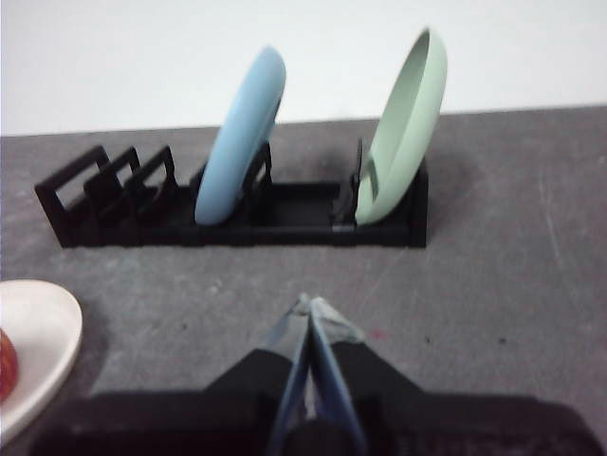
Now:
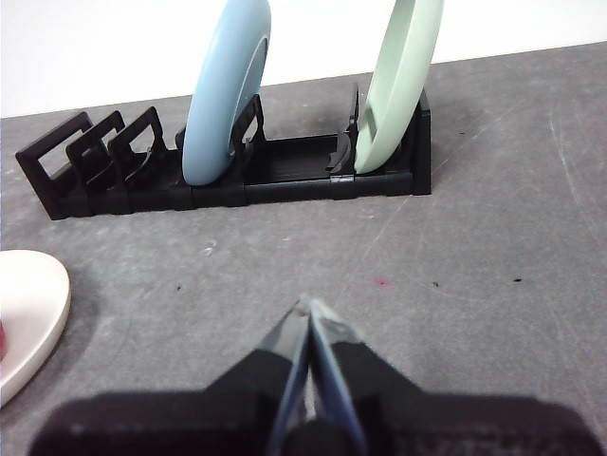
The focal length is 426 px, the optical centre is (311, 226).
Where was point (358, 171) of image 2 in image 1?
[358, 222]
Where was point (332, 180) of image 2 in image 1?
[334, 228]
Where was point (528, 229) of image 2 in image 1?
[514, 290]
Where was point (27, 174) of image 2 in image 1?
[42, 204]
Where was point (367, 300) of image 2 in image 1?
hidden
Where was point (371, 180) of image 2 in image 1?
[370, 230]
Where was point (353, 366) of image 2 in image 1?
on the gripper
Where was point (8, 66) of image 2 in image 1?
[24, 88]
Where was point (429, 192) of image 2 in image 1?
[423, 246]
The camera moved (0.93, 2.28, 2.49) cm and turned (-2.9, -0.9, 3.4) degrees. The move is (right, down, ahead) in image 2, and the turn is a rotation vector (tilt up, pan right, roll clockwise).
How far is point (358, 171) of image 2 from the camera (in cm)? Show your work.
Same point in image 1: (358, 222)
Lens distortion: small
With the camera's turn undone = (358, 222) rotated by (2.9, 0.9, -3.4) degrees = (364, 197)
Shift in y = 197 - 171 = 26 px
Pixels from centre = 197 - 226 = -29 px
Depth = (focal length * move down - pixels from centre * move ahead) / shift = (426 * 2.28 - (-29) * 2.49) / 26 = (971.28 - (-72.21)) / 26 = 1043.49 / 26 = 40.1 cm
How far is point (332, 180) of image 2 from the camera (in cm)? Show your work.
Same point in image 1: (334, 228)
Lens distortion: small
With the camera's turn undone = (334, 228) rotated by (2.9, 0.9, -3.4) degrees = (340, 205)
Shift in y = 205 - 180 = 25 px
Pixels from centre = 205 - 226 = -21 px
Depth = (focal length * move down - pixels from centre * move ahead) / shift = (426 * 2.28 - (-21) * 2.49) / 25 = (971.28 - (-52.29)) / 25 = 1023.57 / 25 = 40.9 cm
